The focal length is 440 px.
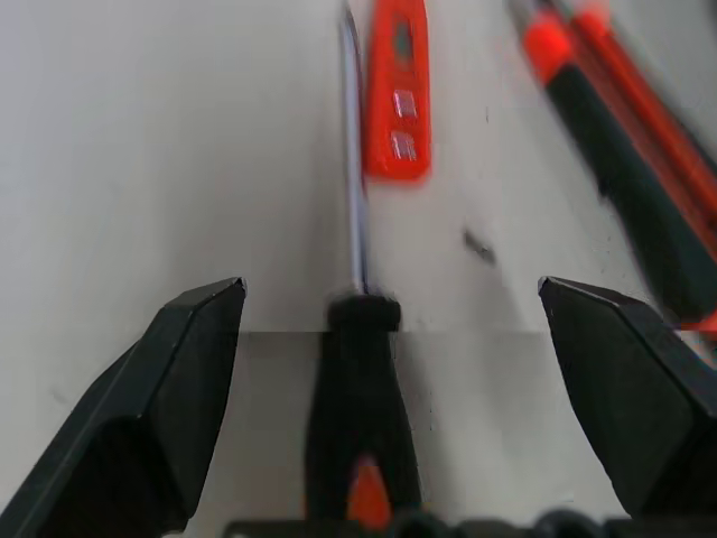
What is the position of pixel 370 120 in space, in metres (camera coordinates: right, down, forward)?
(0.003, -0.040, 0.117)

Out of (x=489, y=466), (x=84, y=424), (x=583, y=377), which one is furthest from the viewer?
(x=489, y=466)

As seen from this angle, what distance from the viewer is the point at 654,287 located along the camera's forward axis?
0.429ft

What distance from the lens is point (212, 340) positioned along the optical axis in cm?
7.8

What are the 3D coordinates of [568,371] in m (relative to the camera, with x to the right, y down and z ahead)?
(0.042, 0.020, 0.089)

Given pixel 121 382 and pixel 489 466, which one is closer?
pixel 121 382

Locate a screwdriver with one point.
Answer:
[355, 415]

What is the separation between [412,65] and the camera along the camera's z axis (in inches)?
4.95

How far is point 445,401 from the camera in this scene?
105mm

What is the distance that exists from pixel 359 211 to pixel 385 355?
0.118ft

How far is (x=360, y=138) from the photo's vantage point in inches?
4.52

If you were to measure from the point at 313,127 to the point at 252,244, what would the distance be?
3.5 centimetres

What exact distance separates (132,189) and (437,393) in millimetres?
84

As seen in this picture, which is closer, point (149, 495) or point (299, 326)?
point (149, 495)

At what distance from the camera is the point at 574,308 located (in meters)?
0.087

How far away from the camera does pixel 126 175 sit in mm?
99

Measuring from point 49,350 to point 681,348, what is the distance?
111 mm

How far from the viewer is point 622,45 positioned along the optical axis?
148 millimetres
